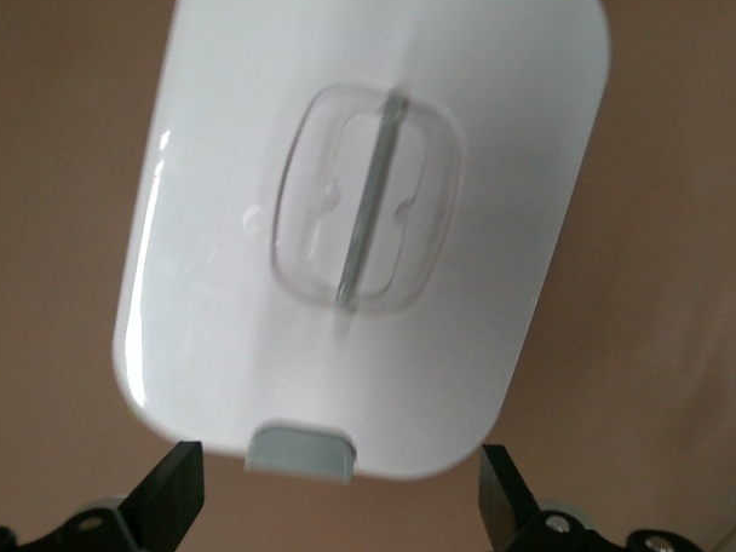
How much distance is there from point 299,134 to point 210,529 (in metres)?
0.38

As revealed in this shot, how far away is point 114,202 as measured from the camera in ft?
1.25

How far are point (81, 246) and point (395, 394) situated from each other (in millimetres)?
285

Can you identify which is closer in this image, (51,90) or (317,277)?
(317,277)

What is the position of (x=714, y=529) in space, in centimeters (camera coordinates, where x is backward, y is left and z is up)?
(-51.2, -38.4, -28.1)

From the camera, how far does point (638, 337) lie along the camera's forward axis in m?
0.46

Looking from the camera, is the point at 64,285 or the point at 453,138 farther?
the point at 64,285

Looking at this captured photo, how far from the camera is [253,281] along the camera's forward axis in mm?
269

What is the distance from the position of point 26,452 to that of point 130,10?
0.38 metres

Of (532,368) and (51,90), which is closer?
(51,90)

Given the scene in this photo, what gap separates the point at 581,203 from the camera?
43.0 centimetres

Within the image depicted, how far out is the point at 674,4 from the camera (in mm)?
412

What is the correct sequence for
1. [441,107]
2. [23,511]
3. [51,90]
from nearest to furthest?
[441,107] → [51,90] → [23,511]

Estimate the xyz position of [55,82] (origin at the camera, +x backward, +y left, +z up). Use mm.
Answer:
(-360, 240, 148)

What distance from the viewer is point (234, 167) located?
261 mm

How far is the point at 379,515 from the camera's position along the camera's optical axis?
1.513 ft

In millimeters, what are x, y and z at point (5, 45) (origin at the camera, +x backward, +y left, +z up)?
(-351, 270, 172)

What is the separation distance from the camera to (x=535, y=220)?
0.953ft

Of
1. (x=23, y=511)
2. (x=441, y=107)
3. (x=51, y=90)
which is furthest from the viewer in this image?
(x=23, y=511)

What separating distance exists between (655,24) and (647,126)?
87 mm

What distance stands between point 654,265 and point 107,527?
1.603 ft

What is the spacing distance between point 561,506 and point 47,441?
494 mm

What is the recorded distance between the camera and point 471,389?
29.5 centimetres
